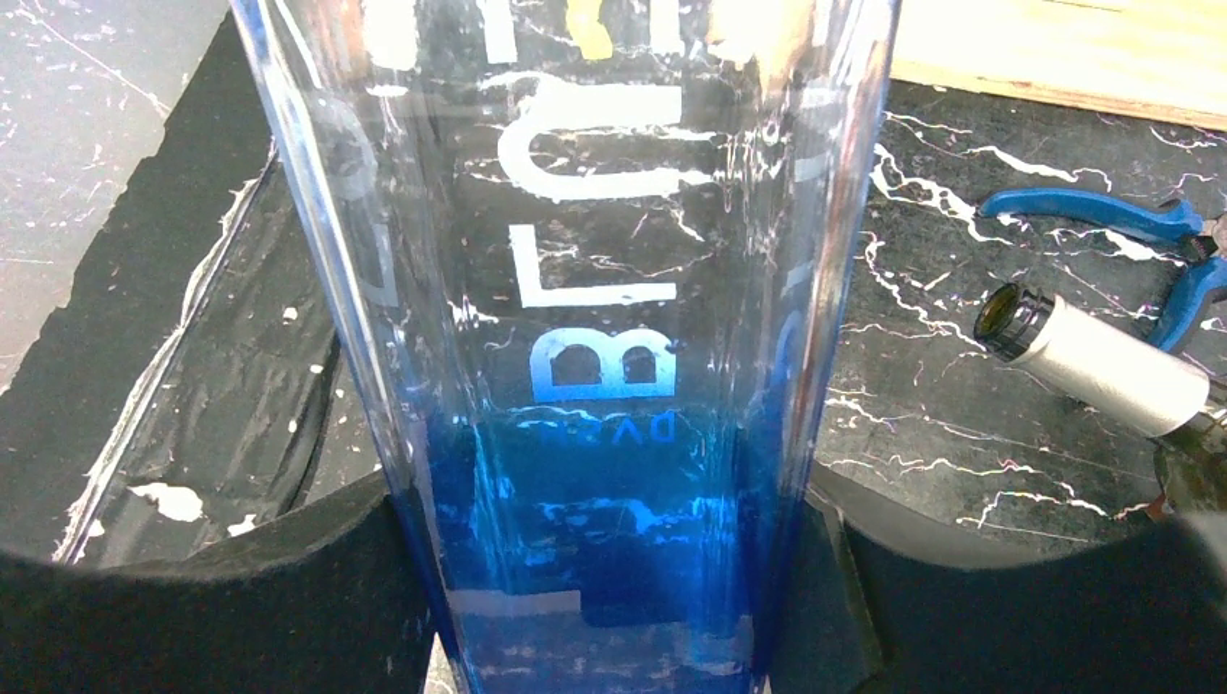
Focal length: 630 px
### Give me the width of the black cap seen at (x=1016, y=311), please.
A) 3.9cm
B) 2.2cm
B

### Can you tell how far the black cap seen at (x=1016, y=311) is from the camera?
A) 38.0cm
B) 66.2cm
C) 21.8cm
C

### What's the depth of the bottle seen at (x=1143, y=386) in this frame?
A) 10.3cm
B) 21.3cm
B

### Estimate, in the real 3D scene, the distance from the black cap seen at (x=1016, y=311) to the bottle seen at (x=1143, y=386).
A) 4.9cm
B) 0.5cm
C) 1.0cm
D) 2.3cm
A

